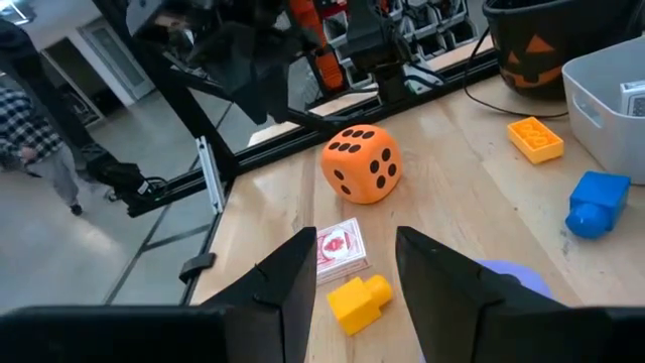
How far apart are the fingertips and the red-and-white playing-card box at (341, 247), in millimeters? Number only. 273
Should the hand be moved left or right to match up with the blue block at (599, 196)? right
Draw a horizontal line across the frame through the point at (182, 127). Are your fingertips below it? yes
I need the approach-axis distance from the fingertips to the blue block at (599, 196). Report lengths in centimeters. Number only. 16.0
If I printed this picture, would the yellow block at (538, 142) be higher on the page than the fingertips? yes
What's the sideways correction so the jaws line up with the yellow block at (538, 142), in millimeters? 236 right
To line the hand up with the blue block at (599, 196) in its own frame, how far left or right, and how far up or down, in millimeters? 226 right; 52 down
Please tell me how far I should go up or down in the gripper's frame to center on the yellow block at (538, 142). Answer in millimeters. 30 down
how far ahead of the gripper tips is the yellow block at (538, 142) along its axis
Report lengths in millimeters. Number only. 268
